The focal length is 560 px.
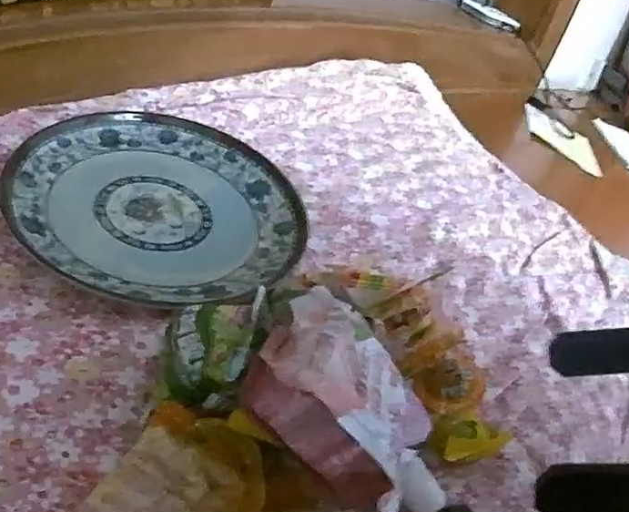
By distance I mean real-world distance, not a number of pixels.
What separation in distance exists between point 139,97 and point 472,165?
0.998 ft

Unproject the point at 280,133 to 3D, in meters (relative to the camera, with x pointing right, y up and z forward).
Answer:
(-0.023, 0.095, 0.424)

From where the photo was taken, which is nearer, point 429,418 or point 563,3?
point 429,418

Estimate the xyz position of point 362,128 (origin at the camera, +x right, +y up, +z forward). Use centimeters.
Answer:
(4.6, 11.4, 48.8)

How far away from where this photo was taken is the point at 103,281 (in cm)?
25.2

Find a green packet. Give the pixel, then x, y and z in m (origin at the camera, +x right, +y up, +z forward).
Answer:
(210,349), at (-0.038, -0.034, 0.198)

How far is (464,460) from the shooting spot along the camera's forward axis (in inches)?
9.29

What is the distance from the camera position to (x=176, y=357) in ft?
0.670

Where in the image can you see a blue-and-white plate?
(151, 208)

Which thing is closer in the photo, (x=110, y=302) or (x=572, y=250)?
(x=110, y=302)

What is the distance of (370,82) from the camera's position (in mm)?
523

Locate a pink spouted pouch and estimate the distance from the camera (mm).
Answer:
[328, 394], 170 mm

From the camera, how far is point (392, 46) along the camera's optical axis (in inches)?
22.11

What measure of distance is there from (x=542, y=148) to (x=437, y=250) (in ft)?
1.401

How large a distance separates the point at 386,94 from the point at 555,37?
0.514 m

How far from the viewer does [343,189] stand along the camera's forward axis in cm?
39.6

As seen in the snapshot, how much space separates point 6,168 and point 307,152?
220 mm

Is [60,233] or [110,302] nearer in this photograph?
[110,302]

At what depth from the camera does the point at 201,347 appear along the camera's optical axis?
0.674ft

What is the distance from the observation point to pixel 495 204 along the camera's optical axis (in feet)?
1.522
